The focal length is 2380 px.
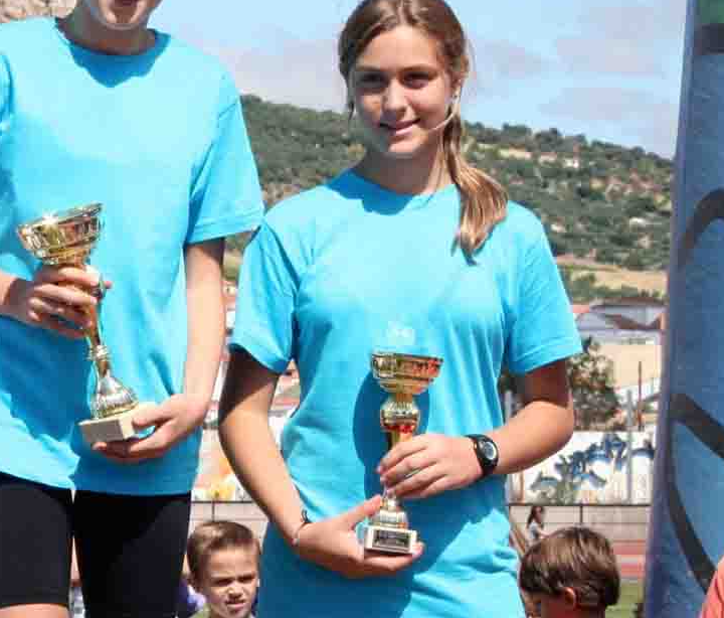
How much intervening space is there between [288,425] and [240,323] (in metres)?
0.25

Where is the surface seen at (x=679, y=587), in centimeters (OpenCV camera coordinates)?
(79, 70, 597)

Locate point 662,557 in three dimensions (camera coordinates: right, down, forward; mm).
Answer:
(764, 631, 6076)

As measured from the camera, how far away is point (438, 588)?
4533mm

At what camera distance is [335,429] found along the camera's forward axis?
462cm

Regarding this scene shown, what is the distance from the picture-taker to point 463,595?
4546 mm

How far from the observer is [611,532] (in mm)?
45772

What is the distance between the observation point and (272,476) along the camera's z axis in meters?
4.56

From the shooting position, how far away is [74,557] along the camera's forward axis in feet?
17.8

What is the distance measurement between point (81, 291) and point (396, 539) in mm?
737

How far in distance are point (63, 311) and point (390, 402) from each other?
0.64 meters

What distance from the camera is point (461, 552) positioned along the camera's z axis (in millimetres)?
4584

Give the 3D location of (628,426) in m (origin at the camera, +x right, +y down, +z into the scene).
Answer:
(6.54, 2.87, 58.54)

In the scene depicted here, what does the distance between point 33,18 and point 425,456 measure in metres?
1.11

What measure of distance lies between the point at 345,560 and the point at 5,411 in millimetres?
710

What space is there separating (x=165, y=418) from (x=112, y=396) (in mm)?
128

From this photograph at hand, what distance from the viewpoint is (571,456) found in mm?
56154

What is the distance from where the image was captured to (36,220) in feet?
14.4
